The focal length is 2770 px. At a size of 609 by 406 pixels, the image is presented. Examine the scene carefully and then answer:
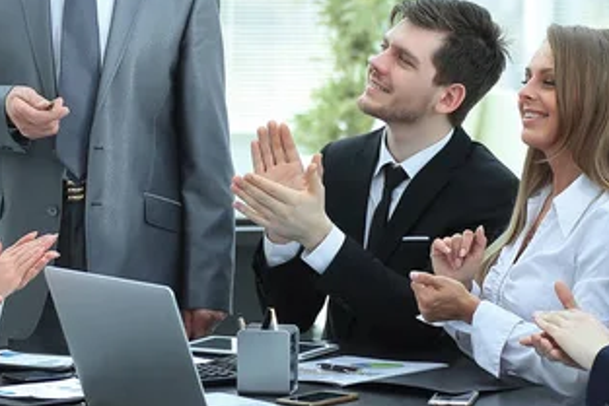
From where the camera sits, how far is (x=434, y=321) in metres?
5.31

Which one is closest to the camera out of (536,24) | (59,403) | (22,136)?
(59,403)

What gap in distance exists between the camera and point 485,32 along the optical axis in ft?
20.7

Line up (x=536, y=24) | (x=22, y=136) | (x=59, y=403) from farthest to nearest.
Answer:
(x=536, y=24)
(x=22, y=136)
(x=59, y=403)

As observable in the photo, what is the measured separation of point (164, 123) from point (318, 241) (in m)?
0.72

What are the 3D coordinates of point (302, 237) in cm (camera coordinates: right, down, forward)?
(0, 7, 566)

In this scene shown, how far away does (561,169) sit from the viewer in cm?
560

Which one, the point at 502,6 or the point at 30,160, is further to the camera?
the point at 502,6

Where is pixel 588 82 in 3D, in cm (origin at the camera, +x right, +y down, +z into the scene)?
(56, -24, 549)

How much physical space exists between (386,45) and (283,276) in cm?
59

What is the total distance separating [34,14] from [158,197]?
497 millimetres

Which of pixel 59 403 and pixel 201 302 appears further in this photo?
pixel 201 302

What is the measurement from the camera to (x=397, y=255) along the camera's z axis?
5976mm

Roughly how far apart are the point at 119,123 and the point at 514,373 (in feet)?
4.30

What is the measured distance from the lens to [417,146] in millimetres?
6130

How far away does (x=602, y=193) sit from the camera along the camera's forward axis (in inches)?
214

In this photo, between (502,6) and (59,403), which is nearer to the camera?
(59,403)

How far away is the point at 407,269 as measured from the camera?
5.96 metres

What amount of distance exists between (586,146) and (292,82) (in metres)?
9.10

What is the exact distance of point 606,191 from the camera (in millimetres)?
5430

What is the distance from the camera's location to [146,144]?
6.16 m

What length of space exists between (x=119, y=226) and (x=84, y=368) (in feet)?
4.81

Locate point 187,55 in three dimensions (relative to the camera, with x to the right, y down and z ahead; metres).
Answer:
(-0.26, -0.33, 6.26)
